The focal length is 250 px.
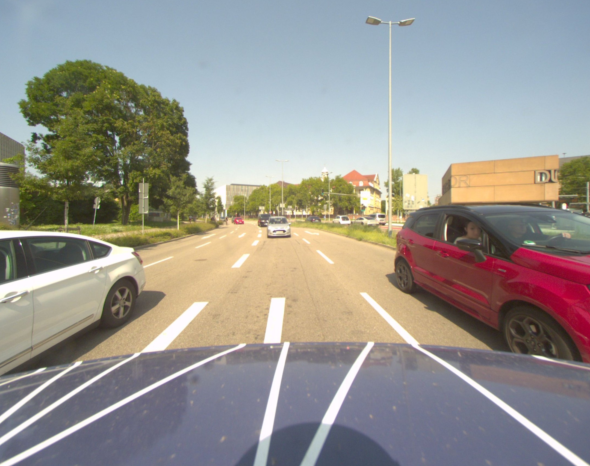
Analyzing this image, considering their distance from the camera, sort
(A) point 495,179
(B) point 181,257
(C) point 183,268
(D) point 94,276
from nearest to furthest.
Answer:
(D) point 94,276
(C) point 183,268
(B) point 181,257
(A) point 495,179

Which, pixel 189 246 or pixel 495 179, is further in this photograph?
pixel 495 179

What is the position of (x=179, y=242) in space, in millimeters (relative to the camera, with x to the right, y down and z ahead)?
(-8218, 644, 17268)

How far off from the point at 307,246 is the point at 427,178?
21.5ft

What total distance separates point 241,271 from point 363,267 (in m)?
3.75

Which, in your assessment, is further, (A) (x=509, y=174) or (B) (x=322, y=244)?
(A) (x=509, y=174)

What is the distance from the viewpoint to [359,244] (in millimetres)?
13771

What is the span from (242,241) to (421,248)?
13762 millimetres

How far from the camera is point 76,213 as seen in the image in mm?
31745

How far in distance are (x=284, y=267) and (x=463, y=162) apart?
3068 centimetres

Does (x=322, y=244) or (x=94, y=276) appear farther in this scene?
(x=322, y=244)

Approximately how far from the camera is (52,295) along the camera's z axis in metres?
2.58

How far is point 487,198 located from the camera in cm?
2870

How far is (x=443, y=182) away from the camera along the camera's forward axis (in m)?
41.0

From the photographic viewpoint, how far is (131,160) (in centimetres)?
2864

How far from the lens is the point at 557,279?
2.24m

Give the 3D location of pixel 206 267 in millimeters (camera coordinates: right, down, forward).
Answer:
(-3034, 1165, 8372)

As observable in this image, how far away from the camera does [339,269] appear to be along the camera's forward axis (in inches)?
300

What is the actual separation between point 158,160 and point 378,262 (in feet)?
98.8

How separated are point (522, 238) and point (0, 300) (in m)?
5.94

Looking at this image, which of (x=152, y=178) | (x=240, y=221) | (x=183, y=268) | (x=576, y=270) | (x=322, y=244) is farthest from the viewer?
(x=240, y=221)

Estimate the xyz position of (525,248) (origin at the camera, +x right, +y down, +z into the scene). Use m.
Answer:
(3.25, 0.21, 3.65)

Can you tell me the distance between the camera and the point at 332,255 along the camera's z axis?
1018 cm
